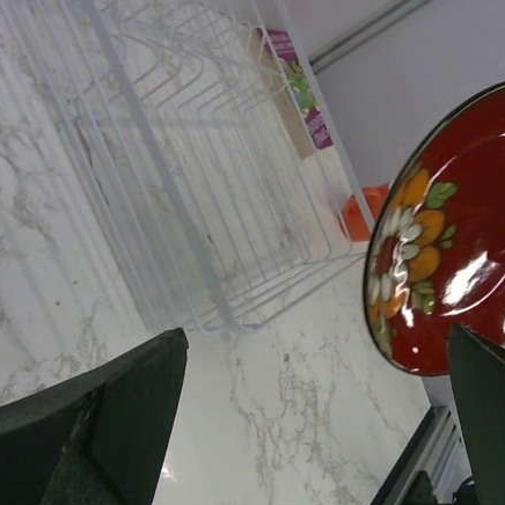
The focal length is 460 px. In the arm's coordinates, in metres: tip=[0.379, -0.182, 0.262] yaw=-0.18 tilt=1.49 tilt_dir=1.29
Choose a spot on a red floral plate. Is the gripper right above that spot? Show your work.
Red floral plate: pixel (504, 162)
Going straight down, the gripper lands at: (2, 444)
Offset right in the image ≈ 0.077 m
Offset up in the image ≈ 0.107 m
Image right, in the arm's axes = (cos(yaw), sin(yaw)) = (cos(-0.18), sin(-0.18)) = (0.984, -0.179)
Image up, in the arm's axes = (-sin(yaw), cos(yaw)) = (0.179, 0.984)
Move = offset right × image right + offset up × image up = 0.077 × (0.984, -0.179) + 0.107 × (0.179, 0.984) = (0.095, 0.092) m
New position = tip + move = (0.379, -0.182) + (0.095, 0.092) = (0.474, -0.090) m
Distance to move = √(0.095² + 0.092²) = 0.132 m
Lined up (within 0.02 m)? 0.132 ≥ 0.02, so no
